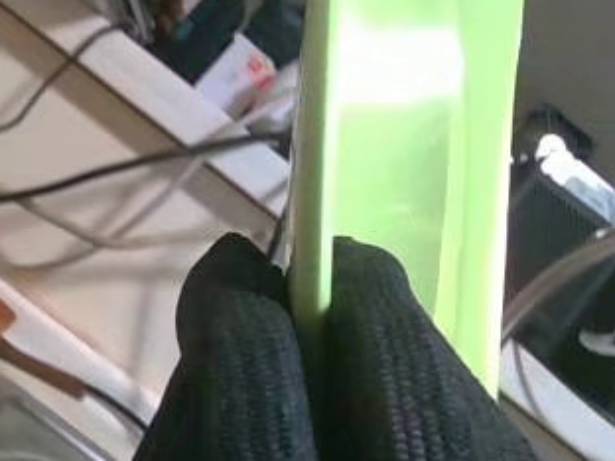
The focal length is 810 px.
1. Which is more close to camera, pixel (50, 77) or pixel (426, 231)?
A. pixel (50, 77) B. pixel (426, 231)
B
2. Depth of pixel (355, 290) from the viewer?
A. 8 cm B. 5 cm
A
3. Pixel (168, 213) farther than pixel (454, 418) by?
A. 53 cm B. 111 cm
A
